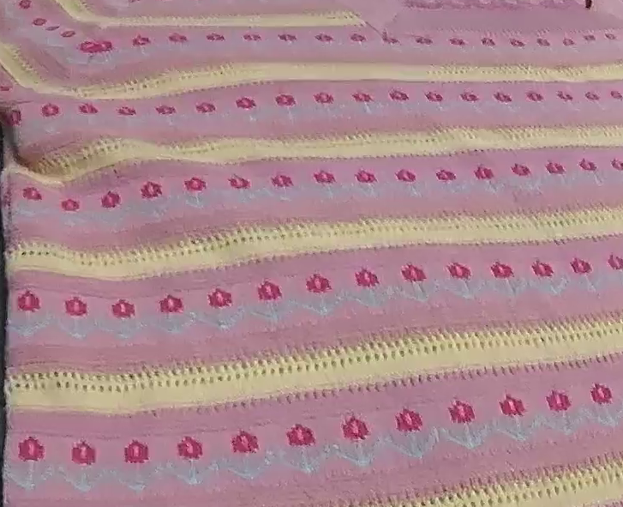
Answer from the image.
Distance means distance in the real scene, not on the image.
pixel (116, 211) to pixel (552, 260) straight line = 0.160 m.
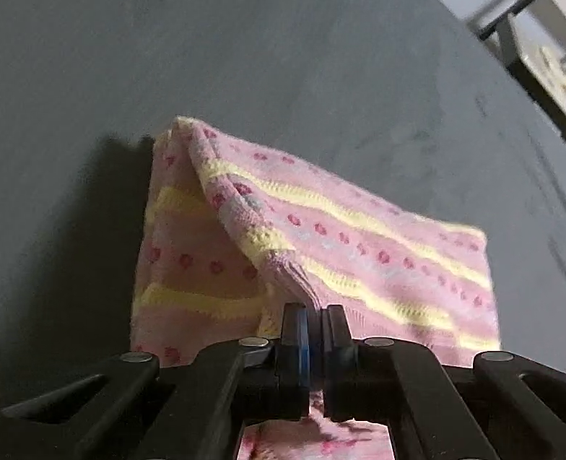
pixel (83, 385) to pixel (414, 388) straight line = 0.056 m.
